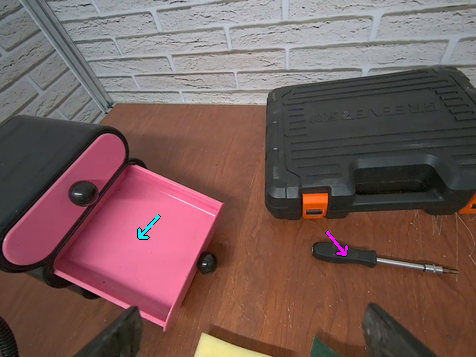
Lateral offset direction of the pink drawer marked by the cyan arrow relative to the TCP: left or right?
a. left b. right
a
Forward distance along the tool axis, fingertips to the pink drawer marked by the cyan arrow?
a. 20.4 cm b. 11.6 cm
a
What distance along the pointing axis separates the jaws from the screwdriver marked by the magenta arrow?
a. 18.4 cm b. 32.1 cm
a
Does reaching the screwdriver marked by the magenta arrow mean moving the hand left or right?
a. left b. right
b
